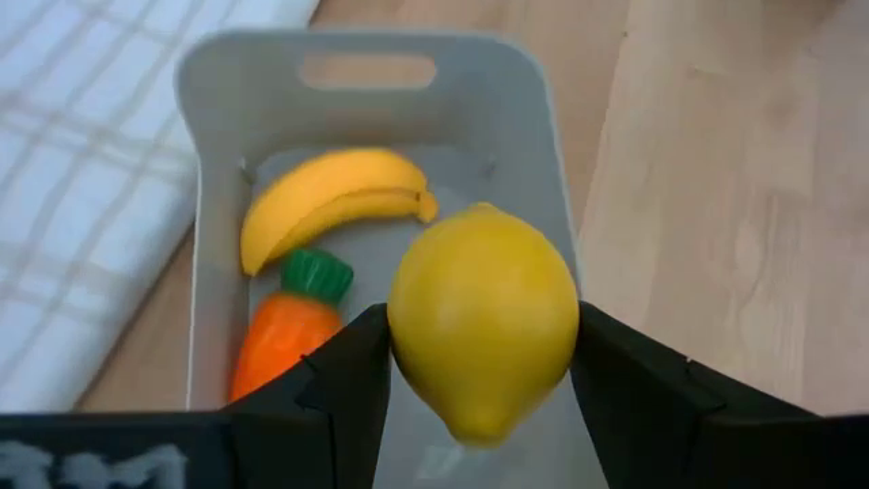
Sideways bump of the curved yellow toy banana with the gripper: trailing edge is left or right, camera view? Right.
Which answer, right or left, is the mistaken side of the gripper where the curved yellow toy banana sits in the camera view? Right.
